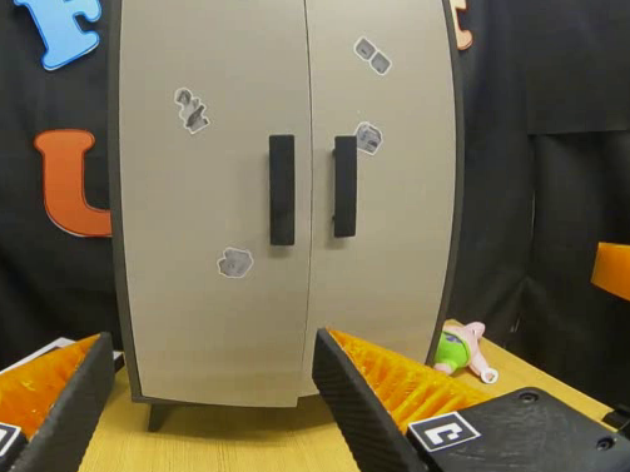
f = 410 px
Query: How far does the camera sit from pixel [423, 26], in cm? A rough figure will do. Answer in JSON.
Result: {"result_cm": 51}
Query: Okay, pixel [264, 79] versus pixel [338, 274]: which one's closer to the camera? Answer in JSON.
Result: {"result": "pixel [264, 79]"}
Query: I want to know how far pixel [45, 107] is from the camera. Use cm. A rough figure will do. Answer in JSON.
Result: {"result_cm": 83}
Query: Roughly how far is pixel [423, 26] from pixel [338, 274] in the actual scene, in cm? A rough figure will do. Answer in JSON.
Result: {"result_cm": 43}
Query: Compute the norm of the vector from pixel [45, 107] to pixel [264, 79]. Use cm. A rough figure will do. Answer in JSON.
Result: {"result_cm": 77}
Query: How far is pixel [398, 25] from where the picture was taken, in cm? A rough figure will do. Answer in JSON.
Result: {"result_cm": 49}
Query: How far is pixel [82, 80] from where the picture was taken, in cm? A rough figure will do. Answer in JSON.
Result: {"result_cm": 85}
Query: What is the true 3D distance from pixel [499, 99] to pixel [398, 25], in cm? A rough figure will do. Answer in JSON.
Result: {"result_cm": 85}
